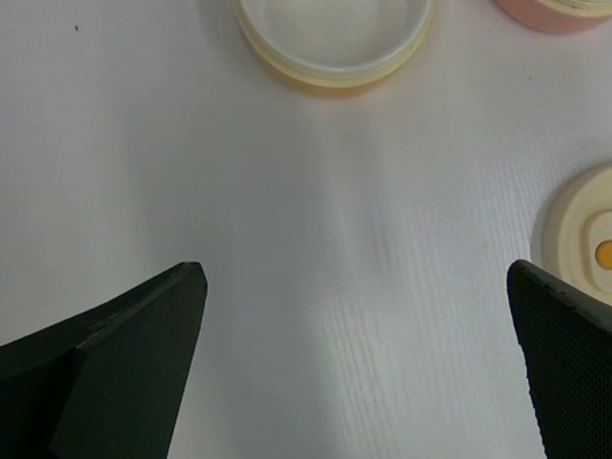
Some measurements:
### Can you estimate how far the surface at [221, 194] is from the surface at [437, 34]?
about 6.9 inches

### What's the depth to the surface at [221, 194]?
about 13.2 inches

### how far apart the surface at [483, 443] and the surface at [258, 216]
about 8.2 inches

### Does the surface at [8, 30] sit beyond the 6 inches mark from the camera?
yep

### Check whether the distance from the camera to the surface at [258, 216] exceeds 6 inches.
yep

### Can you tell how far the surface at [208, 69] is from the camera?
about 13.1 inches

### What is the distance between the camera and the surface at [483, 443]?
about 13.3 inches

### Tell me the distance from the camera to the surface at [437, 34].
about 13.1 inches

